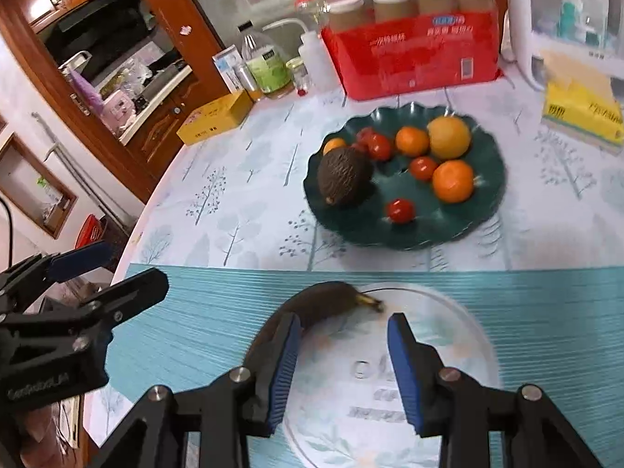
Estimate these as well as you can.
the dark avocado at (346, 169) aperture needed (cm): 6.0
